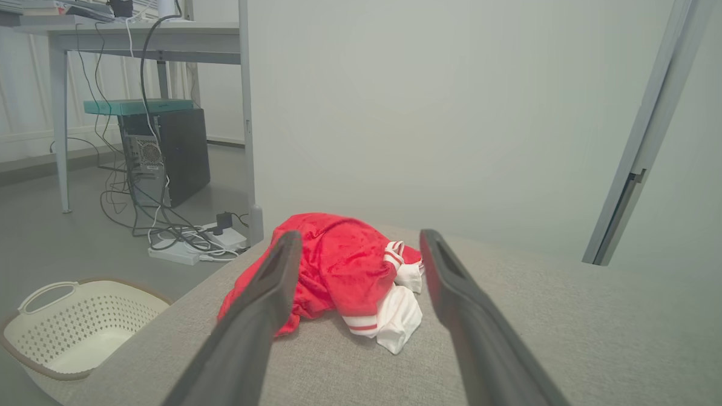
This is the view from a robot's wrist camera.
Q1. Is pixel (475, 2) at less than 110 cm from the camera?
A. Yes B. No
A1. A

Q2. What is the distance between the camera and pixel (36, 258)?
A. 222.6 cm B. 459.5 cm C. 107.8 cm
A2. C

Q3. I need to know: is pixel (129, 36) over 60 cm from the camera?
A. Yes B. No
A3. A

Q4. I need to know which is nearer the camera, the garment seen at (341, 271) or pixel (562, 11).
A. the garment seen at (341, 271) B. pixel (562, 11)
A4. A

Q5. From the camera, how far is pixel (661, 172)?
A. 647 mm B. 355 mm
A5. A

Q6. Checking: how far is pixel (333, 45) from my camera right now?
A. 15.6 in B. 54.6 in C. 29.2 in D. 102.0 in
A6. C

